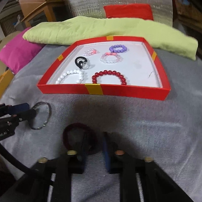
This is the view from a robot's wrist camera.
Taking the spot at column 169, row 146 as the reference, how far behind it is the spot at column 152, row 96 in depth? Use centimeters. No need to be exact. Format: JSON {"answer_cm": 5}
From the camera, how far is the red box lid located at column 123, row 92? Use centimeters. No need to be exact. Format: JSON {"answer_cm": 15}
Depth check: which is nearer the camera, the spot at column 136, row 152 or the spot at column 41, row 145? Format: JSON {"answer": "spot at column 136, row 152"}
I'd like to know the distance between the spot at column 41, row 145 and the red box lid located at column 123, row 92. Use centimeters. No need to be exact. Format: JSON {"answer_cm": 17}
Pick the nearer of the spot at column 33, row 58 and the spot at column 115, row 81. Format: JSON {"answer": "spot at column 115, row 81"}
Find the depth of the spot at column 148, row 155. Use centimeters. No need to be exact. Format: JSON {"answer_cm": 10}
